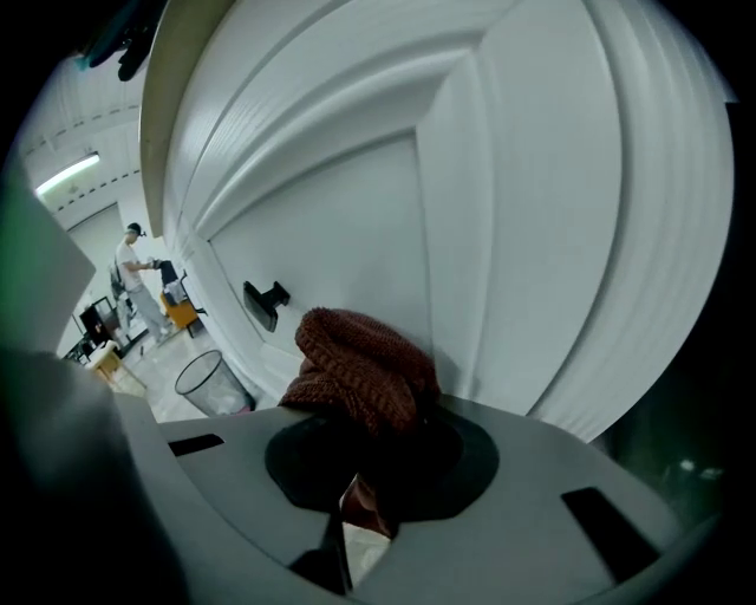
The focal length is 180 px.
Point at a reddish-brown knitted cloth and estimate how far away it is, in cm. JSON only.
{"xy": [360, 369], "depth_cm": 6.6}
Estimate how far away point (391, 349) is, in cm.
6.9
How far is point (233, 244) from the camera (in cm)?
9.8
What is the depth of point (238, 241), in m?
0.094
